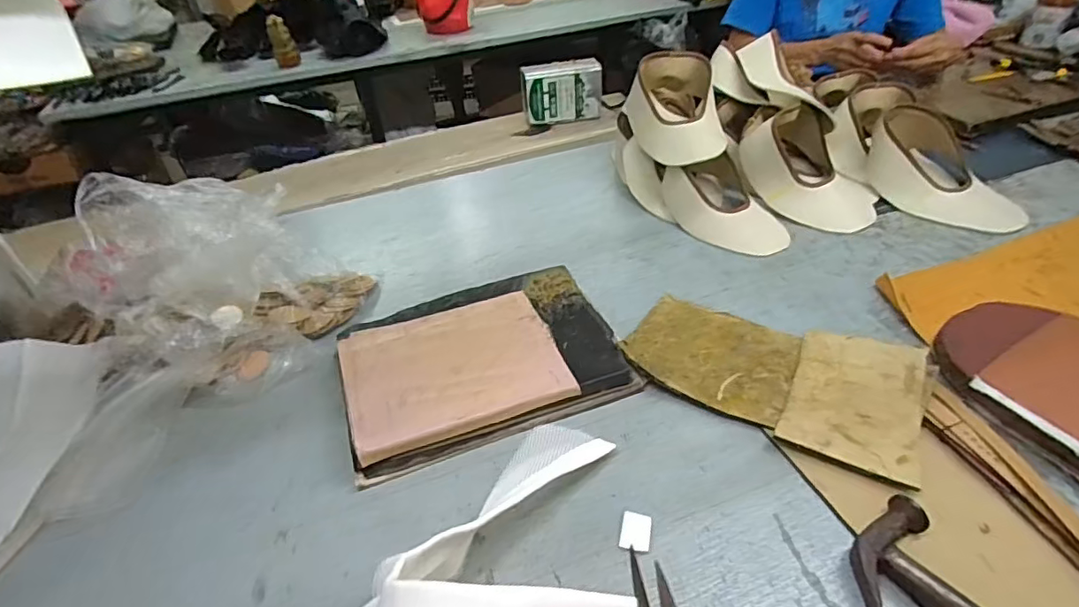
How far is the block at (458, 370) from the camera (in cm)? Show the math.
Endpoints: (345, 405), (552, 336)
True size ≈ 23.4 cm
Size in the image = √((552 − 345)² + (405 − 336)²) = 218 px
Focal length ≈ 550 px
Distance = focal length × true size / size in the image = 550 × 23.4 / 218 = 59.0 cm
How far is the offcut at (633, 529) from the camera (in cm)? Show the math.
Endpoints: (639, 513), (633, 550)
True size ≈ 3.3 cm
Size in the image = √((639 − 633)² + (550 − 513)²) = 37 px
Distance = focal length × true size / size in the image = 550 × 3.3 / 37 = 49.1 cm
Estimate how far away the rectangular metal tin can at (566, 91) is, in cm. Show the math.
Endpoints: (522, 91), (602, 91)
True size ≈ 24.0 cm
Size in the image = 602 − 522 = 80 px
Distance = focal length × true size / size in the image = 550 × 24.0 / 80 = 165.0 cm
